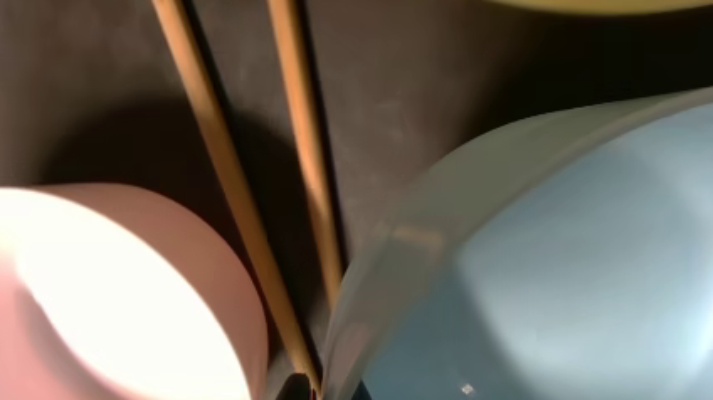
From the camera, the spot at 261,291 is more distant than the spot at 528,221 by 3.4 centimetres.
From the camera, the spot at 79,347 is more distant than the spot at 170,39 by 4.0 centimetres.
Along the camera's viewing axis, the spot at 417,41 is 14.8 centimetres out.
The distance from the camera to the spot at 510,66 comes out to 14.6 centimetres.
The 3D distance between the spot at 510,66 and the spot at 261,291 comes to 10.0 centimetres.
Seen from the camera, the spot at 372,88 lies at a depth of 15.3 centimetres.
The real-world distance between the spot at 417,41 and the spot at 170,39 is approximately 7.0 centimetres.
